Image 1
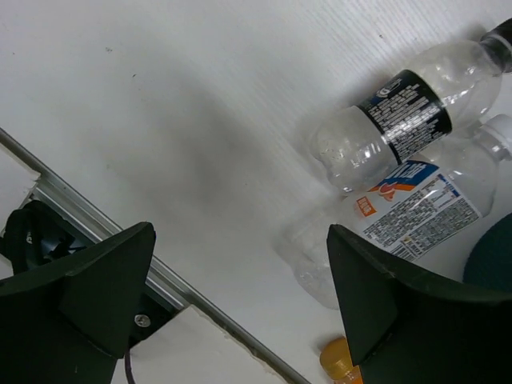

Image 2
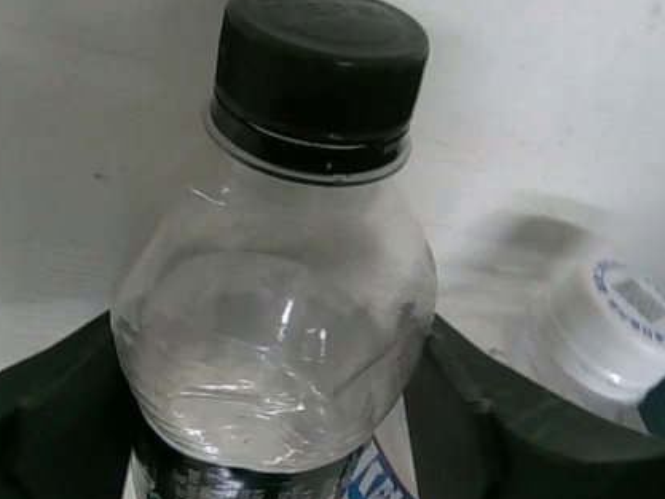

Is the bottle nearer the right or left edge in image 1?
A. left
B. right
B. right
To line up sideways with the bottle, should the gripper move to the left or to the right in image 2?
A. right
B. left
A. right
